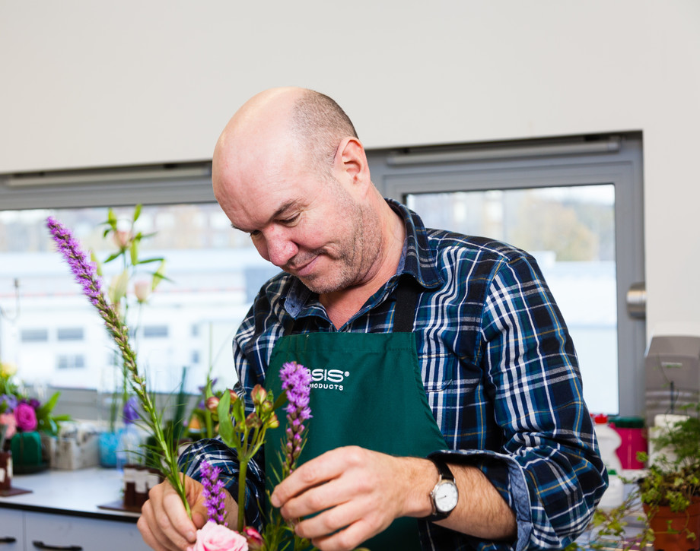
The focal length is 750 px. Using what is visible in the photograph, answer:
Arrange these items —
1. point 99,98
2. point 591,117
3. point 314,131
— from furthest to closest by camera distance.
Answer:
point 99,98, point 591,117, point 314,131

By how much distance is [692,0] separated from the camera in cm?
215

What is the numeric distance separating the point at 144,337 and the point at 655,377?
199cm

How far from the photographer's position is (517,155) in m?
2.40

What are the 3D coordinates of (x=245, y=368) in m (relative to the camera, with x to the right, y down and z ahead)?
(-0.19, 0.17, 1.37)

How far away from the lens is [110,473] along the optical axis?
2.88 metres

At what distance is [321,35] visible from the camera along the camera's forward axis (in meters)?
2.55

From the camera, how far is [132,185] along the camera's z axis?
118 inches

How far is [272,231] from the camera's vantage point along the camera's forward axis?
113 centimetres

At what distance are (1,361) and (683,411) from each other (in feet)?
9.01

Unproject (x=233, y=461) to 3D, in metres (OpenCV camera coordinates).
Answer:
(-0.19, 0.30, 1.22)

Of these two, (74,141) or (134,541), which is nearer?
(134,541)

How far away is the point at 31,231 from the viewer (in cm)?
338

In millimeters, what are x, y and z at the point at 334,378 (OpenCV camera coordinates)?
(-25, 164, 1204)

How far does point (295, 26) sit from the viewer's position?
2578 mm

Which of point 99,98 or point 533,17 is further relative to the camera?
point 99,98

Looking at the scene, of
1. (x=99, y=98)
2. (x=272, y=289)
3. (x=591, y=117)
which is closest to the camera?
(x=272, y=289)

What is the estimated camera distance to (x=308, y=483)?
2.63 feet

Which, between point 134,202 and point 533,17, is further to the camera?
point 134,202

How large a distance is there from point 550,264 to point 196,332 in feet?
4.68

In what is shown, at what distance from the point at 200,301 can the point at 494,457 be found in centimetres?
222

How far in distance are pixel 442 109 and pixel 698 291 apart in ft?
3.09

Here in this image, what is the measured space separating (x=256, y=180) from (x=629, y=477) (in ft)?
4.83
